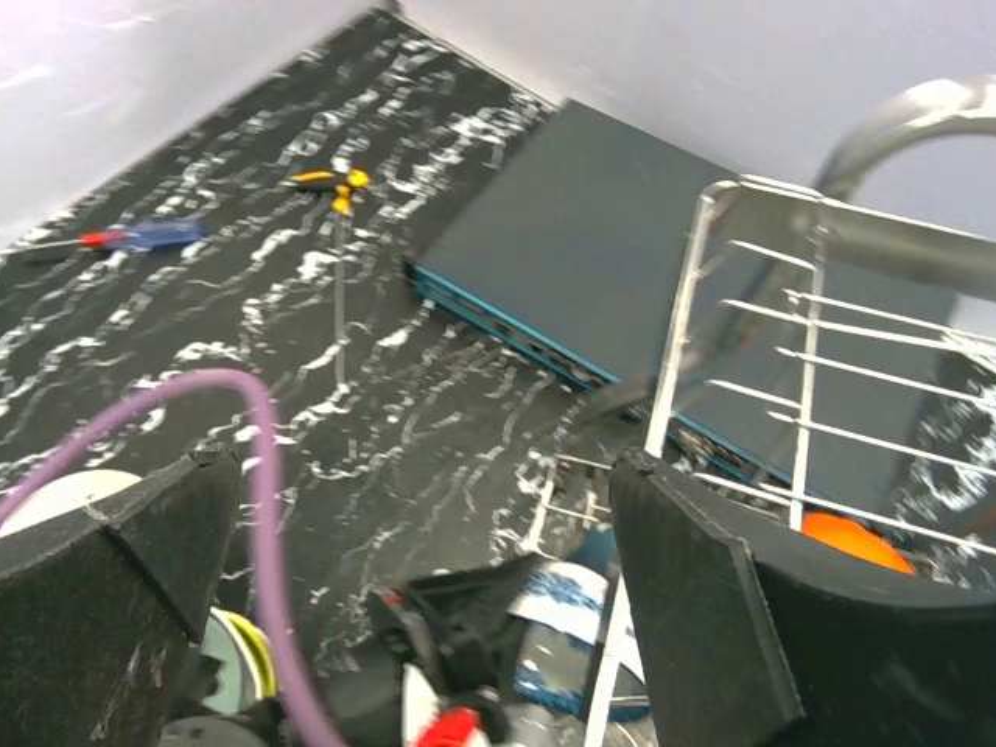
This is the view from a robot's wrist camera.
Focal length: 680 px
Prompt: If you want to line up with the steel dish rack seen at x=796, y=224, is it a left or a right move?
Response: Right

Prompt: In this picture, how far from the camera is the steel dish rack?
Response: 251 mm

